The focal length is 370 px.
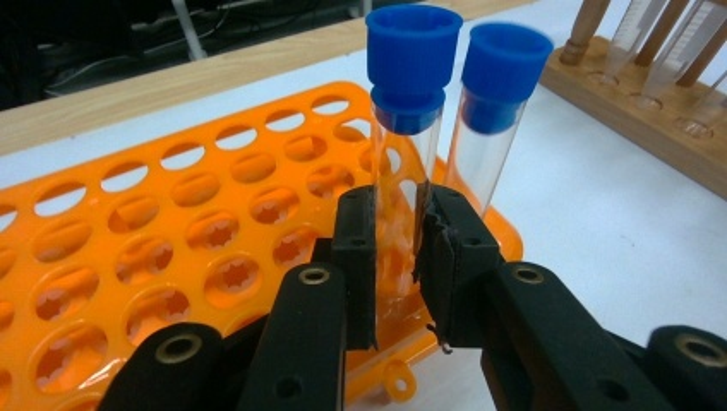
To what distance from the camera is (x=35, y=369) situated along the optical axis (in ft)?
0.32

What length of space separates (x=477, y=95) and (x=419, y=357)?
8.9 centimetres

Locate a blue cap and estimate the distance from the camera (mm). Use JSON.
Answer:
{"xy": [410, 59], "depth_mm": 52}

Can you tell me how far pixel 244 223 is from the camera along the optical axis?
128 millimetres

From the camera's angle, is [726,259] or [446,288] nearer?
[446,288]

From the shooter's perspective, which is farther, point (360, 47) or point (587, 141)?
point (360, 47)

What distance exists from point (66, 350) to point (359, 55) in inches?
10.40

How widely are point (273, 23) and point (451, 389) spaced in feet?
6.27

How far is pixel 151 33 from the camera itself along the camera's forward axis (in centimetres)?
171.0

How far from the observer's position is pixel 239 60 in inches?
13.22

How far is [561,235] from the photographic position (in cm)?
18.0

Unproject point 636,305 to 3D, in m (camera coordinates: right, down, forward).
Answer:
(0.116, 0.042, 0.156)

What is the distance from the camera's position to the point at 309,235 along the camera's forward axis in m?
0.12

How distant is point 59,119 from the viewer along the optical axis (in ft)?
0.93

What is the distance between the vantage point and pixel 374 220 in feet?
0.27

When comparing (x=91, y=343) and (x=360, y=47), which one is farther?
(x=360, y=47)

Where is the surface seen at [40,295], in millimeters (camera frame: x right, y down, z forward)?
(-98, 27, 112)
